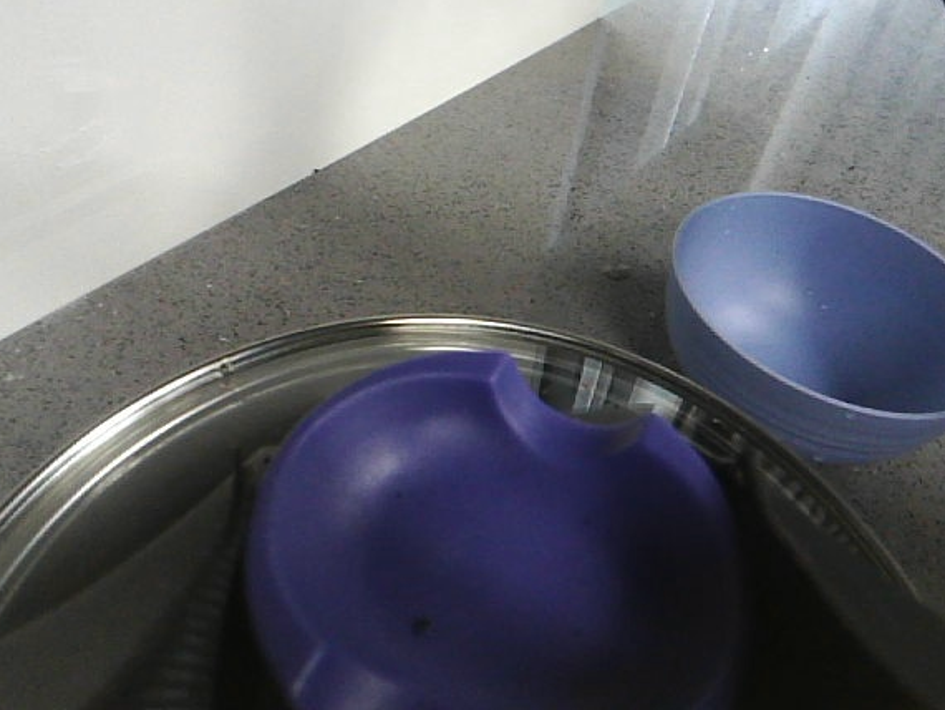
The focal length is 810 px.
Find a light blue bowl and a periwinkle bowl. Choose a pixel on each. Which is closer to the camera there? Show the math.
Light blue bowl: pixel (811, 312), depth ≈ 41.7 cm
Periwinkle bowl: pixel (465, 548), depth ≈ 9.3 cm
Comparison: 9.3 < 41.7
Answer: periwinkle bowl
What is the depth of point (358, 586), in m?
0.088
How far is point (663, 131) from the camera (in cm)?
59.8
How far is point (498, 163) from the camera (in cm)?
53.0
